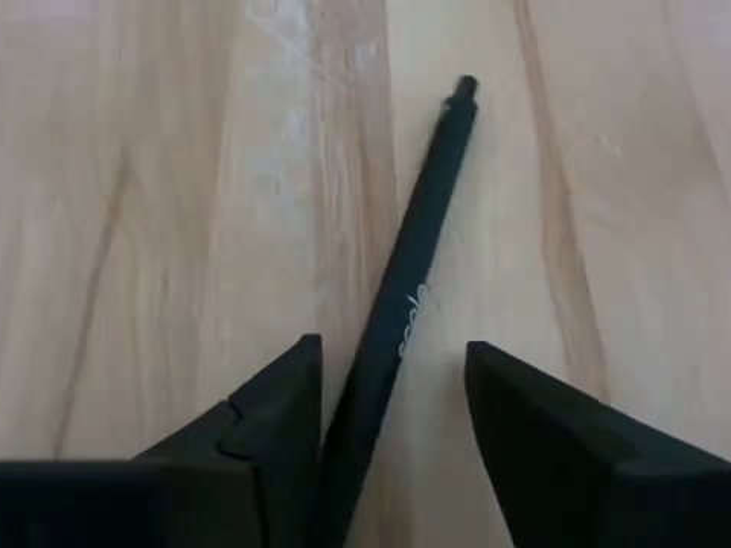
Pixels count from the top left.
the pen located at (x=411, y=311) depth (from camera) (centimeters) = 11
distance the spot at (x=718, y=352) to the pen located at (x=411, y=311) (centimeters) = 7
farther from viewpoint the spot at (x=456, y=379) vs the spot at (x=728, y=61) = spot at (x=728, y=61)
